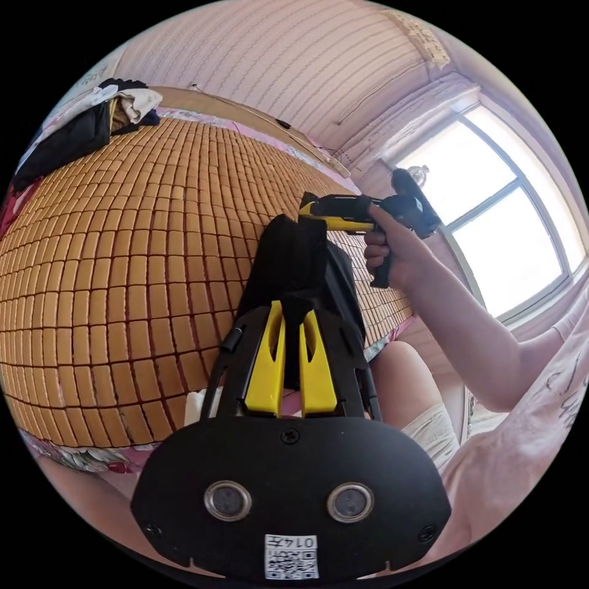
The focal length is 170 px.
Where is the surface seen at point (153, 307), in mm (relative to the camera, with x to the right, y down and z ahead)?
(-174, 8, 168)

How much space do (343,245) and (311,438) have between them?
1.877ft

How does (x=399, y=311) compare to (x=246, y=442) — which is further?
(x=399, y=311)

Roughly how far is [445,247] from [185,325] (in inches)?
81.95

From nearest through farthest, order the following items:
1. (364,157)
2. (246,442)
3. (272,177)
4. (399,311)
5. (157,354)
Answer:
(246,442) < (157,354) < (272,177) < (399,311) < (364,157)

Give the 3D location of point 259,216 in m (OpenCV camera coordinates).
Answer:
(-0.084, -0.191, 0.359)

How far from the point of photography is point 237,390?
6.4 centimetres

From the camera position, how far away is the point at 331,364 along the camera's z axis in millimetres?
77

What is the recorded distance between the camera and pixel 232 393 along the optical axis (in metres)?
0.062

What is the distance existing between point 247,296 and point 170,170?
348 millimetres

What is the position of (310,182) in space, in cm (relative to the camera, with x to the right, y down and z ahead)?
(6.0, -52.1, 65.8)

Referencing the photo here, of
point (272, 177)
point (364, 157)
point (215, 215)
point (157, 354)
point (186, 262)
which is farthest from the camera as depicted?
point (364, 157)

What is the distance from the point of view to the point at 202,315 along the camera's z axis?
0.205 meters

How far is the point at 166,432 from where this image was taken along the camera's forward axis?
0.393 feet

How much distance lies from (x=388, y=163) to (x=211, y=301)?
8.207 ft

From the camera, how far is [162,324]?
16.9 cm

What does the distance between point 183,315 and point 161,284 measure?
0.052 meters

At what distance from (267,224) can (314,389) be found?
1.207 feet

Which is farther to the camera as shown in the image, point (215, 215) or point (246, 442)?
point (215, 215)

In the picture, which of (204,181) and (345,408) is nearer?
(345,408)

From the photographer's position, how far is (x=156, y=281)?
0.182 m

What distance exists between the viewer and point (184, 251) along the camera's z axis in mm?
223

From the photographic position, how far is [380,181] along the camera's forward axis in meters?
1.631
